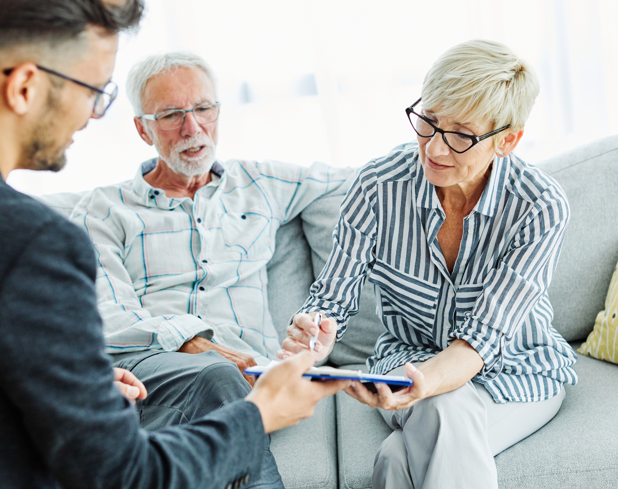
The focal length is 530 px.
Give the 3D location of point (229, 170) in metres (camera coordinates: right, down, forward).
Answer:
(-0.30, -0.28, 2.01)

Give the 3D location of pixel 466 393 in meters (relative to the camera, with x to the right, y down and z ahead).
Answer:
(0.36, 0.34, 1.21)

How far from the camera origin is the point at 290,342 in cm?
132

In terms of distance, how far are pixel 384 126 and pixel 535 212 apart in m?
1.17

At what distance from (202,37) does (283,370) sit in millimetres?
1839

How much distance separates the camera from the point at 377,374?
1.40 meters

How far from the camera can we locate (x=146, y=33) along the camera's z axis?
2.32 m

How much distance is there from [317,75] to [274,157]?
0.41 m

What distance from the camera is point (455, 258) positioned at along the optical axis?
138 cm

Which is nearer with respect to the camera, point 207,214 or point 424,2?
point 207,214

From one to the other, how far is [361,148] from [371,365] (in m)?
1.10

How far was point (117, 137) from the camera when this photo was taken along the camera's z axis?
7.89 ft

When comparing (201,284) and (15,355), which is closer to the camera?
(15,355)

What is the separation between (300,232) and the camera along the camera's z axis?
2027 millimetres

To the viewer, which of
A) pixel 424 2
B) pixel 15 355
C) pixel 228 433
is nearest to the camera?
pixel 15 355

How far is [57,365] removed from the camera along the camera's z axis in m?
0.63

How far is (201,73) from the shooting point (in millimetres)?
1930

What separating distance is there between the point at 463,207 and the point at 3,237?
3.57ft

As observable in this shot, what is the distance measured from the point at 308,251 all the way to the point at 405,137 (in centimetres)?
73

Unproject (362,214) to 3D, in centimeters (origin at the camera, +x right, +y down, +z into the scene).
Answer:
(14, -8, 143)

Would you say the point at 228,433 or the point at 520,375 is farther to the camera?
the point at 520,375

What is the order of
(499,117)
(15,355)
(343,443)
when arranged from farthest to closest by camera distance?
1. (343,443)
2. (499,117)
3. (15,355)

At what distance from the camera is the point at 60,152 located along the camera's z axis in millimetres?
792
